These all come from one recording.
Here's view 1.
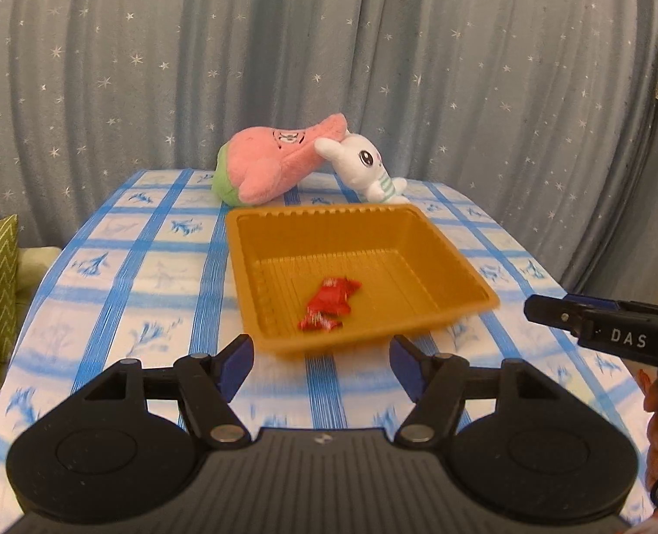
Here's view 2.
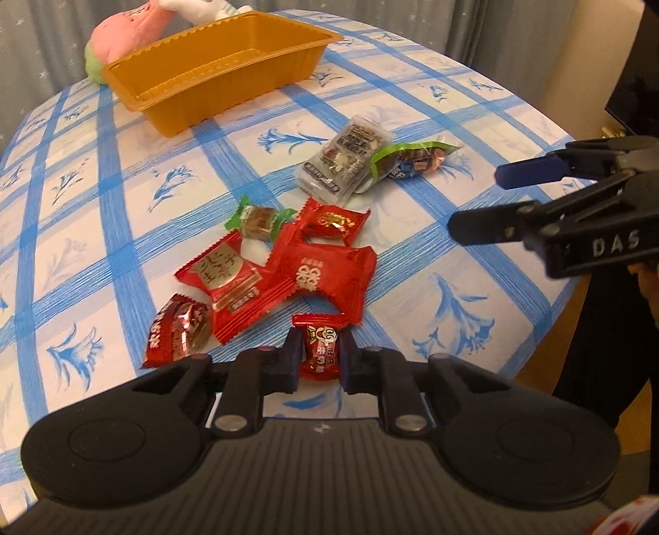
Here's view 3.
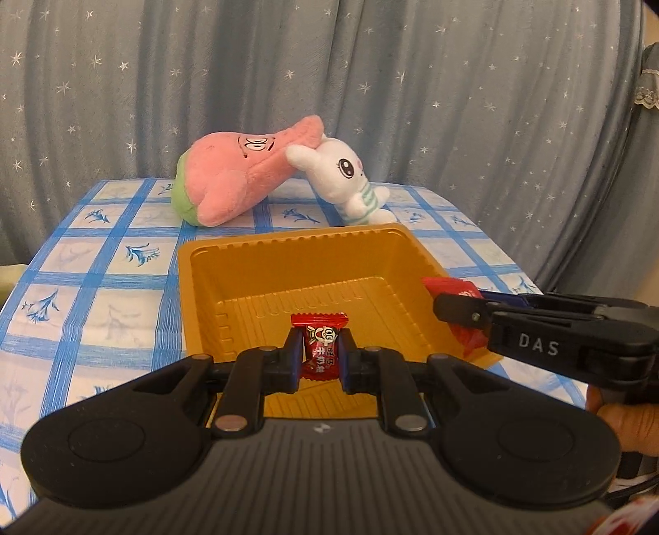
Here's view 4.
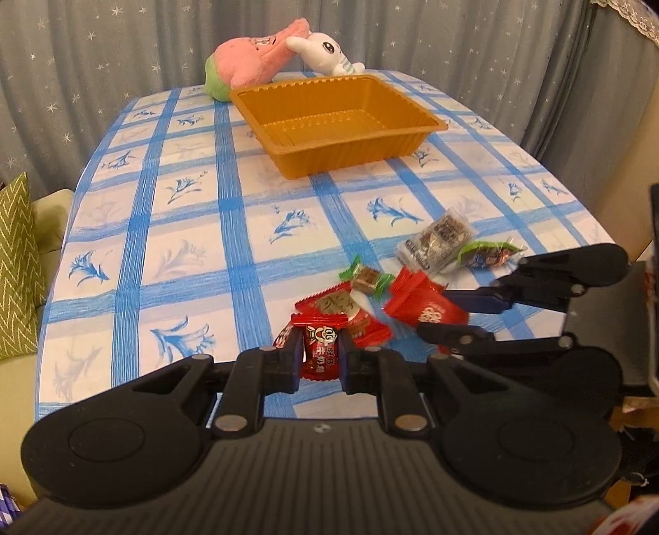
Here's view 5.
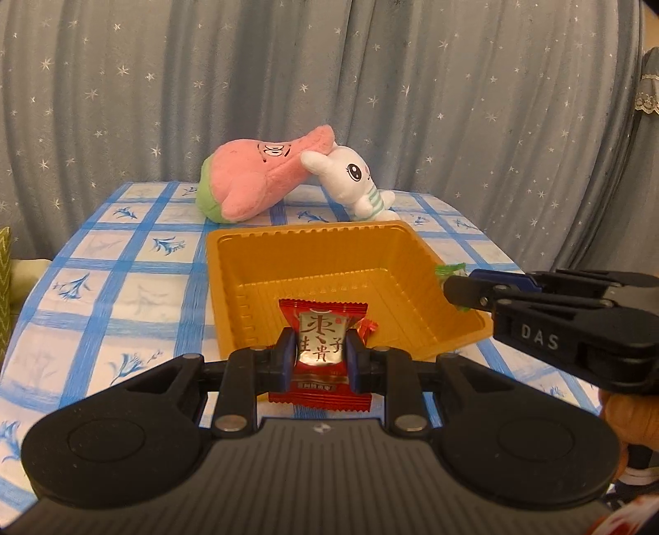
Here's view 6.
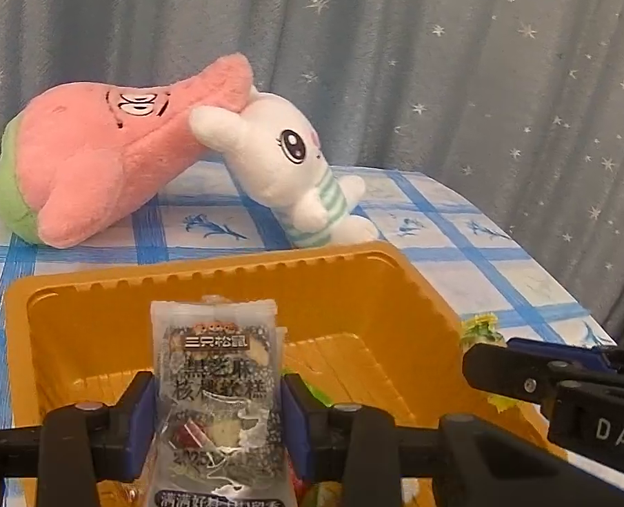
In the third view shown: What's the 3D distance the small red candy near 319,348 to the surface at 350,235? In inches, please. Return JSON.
{"answer_in": 8.9}
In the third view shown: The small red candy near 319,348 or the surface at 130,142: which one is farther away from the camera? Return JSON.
{"answer": "surface at 130,142"}
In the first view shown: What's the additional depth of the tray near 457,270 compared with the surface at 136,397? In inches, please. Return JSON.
{"answer_in": 12.2}
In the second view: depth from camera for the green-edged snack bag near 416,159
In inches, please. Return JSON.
{"answer_in": 9.1}
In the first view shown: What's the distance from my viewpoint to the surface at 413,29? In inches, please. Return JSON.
{"answer_in": 22.2}
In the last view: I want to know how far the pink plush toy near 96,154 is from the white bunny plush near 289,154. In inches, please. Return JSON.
{"answer_in": 6.0}
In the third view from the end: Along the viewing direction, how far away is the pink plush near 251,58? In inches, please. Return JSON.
{"answer_in": 19.1}
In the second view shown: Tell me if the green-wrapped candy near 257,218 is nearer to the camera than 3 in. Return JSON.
{"answer": false}
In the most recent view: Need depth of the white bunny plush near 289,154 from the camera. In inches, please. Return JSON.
{"answer_in": 16.0}
